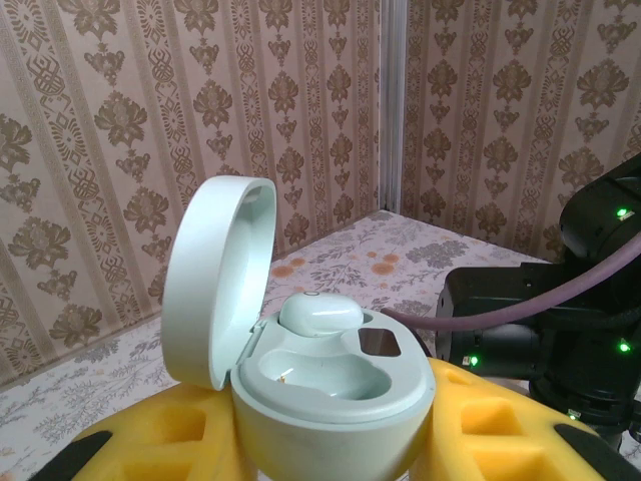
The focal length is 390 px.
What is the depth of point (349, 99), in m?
0.816
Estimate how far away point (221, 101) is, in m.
0.626
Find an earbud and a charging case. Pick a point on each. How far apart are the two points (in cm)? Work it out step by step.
Earbud: pixel (312, 315), depth ≈ 9.1 cm
Charging case: pixel (333, 405), depth ≈ 6.1 cm
Gap in the image plane ≈ 0.9 cm
Depth gap = 9.1 − 6.1 = 3.0 cm
Distance = √(gap in the image plane² + depth gap²) = √(0.9² + 3.0²) = 3.1 cm
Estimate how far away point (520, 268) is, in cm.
25.6
